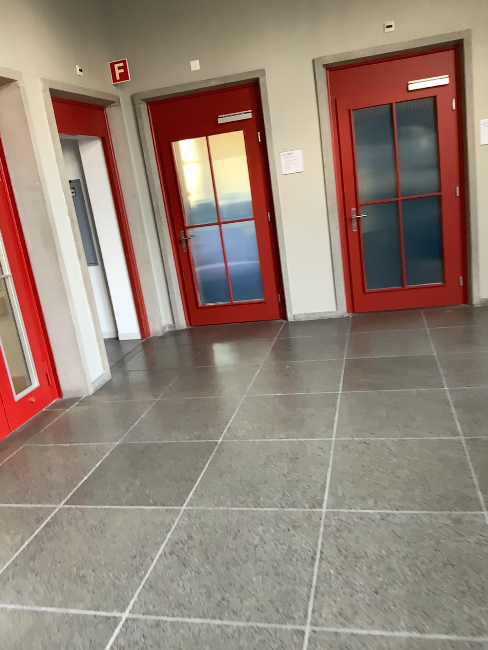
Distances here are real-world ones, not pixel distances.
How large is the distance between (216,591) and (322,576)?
1.36 ft

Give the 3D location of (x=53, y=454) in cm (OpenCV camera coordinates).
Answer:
(-121, 83, 342)

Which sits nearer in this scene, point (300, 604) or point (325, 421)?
point (300, 604)

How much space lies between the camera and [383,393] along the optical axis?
12.0 ft

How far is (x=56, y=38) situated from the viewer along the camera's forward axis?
172 inches

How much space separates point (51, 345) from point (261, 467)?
2.23m

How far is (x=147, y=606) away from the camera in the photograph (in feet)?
6.76

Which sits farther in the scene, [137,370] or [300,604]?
[137,370]

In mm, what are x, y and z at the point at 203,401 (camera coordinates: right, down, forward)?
(-303, 570, 3955)

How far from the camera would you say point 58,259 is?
4.20 metres

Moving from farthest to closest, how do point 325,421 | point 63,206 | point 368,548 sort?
point 63,206 → point 325,421 → point 368,548

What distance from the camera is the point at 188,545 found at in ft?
7.77

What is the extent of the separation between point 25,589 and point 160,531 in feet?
1.95

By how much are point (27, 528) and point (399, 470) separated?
6.12ft

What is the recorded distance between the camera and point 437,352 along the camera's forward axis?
4.23 meters

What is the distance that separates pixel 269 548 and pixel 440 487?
87 centimetres

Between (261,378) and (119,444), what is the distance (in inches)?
50.2

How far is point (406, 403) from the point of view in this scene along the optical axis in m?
3.44

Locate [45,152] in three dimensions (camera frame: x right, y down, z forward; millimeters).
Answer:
(-1490, -1278, 4059)

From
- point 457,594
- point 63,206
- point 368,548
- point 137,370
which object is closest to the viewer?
point 457,594

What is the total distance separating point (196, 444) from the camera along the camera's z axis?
330 centimetres

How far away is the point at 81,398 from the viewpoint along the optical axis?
432 centimetres
